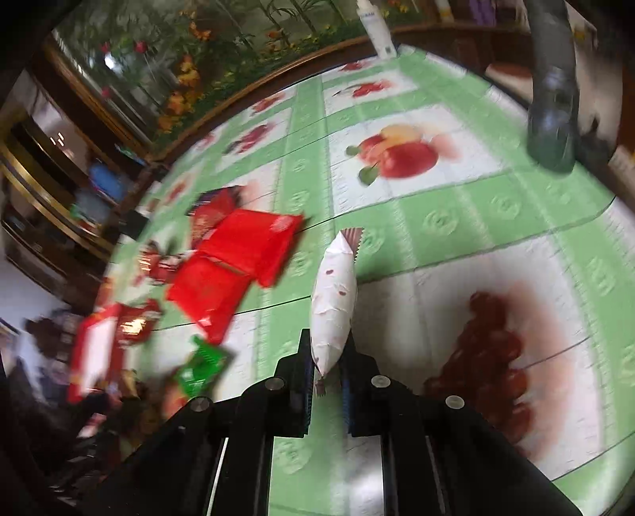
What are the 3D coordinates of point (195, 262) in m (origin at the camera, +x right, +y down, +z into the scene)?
(-0.124, -0.010, 0.212)

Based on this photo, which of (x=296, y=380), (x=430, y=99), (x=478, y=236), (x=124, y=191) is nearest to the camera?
(x=296, y=380)

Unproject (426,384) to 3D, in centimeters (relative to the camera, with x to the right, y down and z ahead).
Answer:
(4.9, 5.3, 10.2)

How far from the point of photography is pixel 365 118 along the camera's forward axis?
0.775 feet

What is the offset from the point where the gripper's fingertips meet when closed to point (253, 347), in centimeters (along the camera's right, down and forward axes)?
(-4.8, 1.4, 2.5)

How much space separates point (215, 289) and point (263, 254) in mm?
49

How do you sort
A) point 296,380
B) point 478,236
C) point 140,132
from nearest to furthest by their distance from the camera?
point 296,380 → point 478,236 → point 140,132

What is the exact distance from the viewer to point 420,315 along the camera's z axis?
0.120 metres

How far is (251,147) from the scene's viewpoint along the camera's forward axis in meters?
0.334

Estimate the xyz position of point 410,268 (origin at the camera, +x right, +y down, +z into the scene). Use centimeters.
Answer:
(5.0, -0.3, 13.4)

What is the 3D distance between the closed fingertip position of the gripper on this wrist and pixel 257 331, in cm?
5.6

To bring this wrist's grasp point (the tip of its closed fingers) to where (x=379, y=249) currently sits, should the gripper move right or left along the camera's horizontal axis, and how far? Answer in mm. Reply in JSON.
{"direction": "right", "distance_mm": 33}

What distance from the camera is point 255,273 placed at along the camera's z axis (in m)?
0.167

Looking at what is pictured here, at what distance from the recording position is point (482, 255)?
117 millimetres

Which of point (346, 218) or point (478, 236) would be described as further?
point (346, 218)

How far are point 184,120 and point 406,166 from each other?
1413mm

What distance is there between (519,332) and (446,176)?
11.9cm

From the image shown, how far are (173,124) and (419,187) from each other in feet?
4.902

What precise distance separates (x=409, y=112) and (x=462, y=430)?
10.89 inches

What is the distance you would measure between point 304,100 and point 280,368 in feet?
1.427

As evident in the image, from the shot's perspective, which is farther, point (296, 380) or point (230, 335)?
point (230, 335)

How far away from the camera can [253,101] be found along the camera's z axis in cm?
95.6

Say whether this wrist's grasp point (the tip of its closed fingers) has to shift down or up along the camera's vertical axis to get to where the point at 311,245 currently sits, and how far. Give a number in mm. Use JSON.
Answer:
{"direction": "up", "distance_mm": 57}

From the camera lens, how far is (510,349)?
89mm

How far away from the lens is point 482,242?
121 millimetres

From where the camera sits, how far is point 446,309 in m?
0.115

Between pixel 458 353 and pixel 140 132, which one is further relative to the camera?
pixel 140 132
